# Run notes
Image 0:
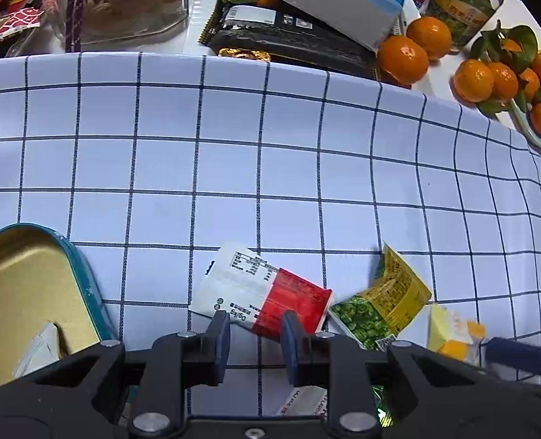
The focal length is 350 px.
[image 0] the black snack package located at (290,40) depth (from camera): 0.25 metres
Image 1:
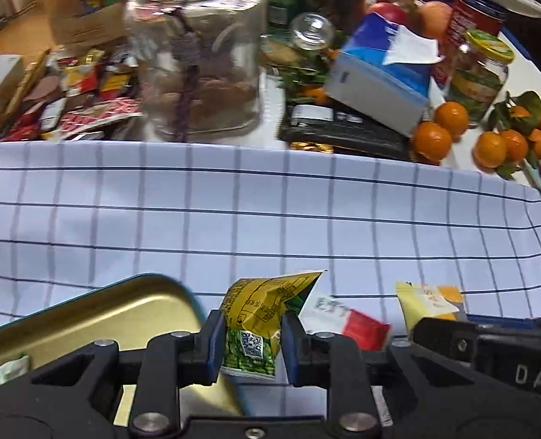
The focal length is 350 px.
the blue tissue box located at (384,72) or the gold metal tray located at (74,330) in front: The gold metal tray
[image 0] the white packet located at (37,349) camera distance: 0.16 metres
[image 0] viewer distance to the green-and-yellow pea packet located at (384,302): 0.19 metres
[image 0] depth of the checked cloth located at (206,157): 0.23 metres
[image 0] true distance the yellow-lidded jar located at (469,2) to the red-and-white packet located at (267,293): 0.33 metres
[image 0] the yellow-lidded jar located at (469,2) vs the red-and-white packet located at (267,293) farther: The yellow-lidded jar
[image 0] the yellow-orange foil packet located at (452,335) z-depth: 0.20 metres
